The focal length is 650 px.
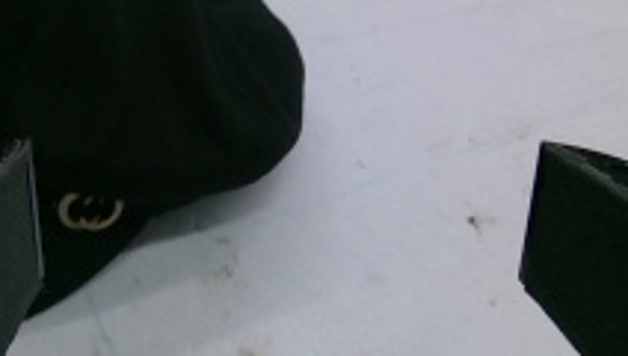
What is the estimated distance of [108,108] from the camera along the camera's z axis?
219 millimetres

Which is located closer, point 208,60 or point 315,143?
point 208,60

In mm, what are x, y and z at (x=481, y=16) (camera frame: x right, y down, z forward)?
(110, -109, 446)

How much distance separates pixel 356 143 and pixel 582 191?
0.789 feet

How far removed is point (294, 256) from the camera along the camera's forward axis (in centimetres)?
27.5

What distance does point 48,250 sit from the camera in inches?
9.21

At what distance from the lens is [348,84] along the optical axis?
36.8 cm

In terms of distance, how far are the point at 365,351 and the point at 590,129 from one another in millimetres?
201

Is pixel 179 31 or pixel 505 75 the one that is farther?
pixel 505 75

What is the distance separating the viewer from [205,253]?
269 millimetres

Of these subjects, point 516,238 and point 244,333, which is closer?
point 244,333

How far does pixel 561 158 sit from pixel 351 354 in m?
0.17

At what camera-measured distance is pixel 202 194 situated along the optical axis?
25.0 centimetres

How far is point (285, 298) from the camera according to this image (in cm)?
26.0

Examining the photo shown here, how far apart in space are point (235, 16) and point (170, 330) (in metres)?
0.15

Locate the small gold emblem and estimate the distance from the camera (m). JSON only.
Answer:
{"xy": [90, 215], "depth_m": 0.236}

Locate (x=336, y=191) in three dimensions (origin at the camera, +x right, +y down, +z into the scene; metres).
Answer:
(0.009, 0.006, 0.307)

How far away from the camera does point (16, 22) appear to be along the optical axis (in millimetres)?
208
